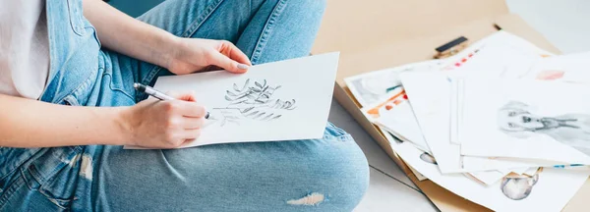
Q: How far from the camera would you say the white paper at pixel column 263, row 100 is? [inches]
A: Estimated at 55.1 inches.
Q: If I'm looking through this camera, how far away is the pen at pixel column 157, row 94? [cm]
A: The pen at pixel column 157, row 94 sits about 131.0 centimetres away.
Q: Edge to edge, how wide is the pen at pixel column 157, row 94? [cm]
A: Best guess: 1.0 centimetres.
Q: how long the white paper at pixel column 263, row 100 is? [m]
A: I'd guess 0.283 metres.
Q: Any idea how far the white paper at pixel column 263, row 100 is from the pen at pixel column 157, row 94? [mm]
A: I get 180 millimetres.
